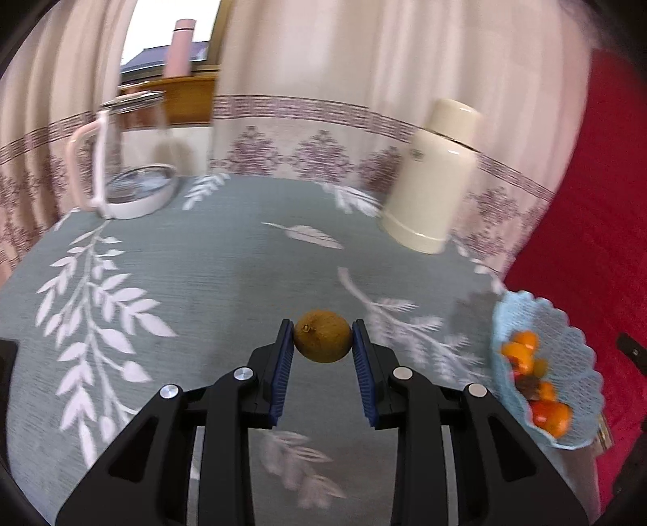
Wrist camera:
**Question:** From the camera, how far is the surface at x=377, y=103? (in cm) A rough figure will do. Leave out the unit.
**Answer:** 46

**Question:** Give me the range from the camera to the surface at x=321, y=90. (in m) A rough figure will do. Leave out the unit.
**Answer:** 0.43

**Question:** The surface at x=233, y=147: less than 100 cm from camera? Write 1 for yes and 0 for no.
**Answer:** 1

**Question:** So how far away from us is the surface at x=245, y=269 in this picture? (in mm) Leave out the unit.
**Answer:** 261

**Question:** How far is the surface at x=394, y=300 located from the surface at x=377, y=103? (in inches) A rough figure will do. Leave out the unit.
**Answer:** 17

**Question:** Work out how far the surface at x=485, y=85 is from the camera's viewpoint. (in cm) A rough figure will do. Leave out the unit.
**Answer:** 39

